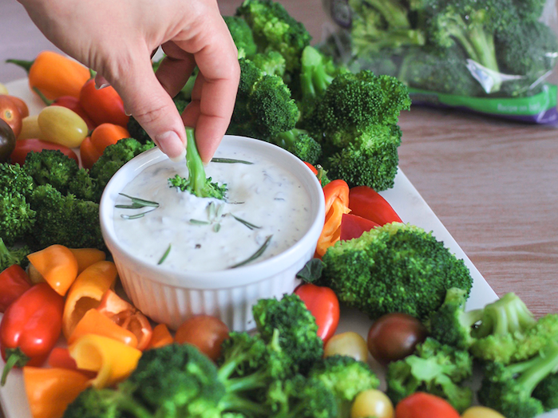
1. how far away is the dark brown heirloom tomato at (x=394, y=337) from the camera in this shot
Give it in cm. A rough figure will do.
Approximately 48 cm.
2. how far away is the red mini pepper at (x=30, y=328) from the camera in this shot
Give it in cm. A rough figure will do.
Approximately 49 cm.
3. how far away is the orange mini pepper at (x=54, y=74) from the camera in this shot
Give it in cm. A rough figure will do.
Approximately 66 cm.
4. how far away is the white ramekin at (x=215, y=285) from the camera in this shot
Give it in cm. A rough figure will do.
Approximately 47 cm.
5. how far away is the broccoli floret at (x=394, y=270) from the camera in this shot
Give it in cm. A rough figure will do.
Approximately 50 cm.
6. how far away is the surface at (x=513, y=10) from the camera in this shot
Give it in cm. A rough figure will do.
Approximately 64 cm.
